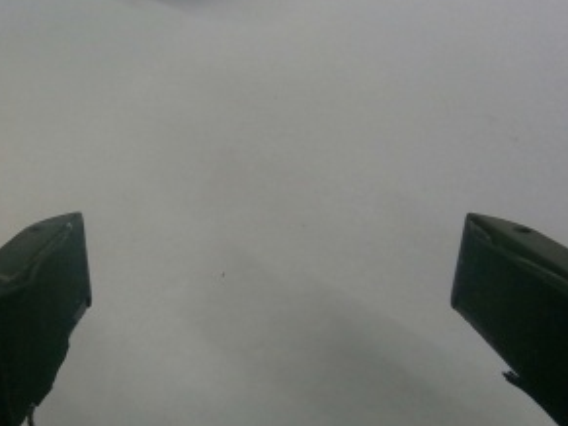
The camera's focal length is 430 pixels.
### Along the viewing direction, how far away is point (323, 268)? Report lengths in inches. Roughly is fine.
About 6 in from the camera.

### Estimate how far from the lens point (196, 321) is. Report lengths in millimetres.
129 mm, roughly.

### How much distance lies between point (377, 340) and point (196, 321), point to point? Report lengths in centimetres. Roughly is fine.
It's about 6 cm.

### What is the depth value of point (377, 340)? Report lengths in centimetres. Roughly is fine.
I'd say 13 cm.

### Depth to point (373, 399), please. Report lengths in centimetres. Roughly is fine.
Estimated at 12 cm.

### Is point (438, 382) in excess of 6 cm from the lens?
Yes.

